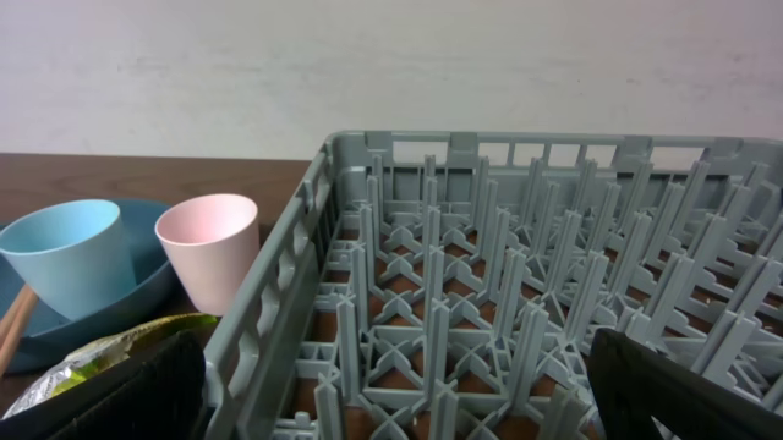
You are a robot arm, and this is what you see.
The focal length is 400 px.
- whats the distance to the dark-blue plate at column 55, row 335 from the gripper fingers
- 27.7 centimetres
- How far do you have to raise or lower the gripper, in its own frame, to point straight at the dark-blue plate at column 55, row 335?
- down: 10.7 centimetres
